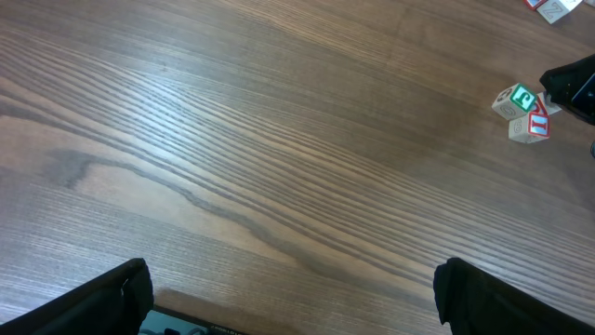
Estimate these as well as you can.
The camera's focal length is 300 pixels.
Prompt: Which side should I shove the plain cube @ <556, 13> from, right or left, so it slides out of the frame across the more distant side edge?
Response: Right.

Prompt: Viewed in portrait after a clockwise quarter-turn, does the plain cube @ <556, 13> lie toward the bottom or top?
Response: Bottom.

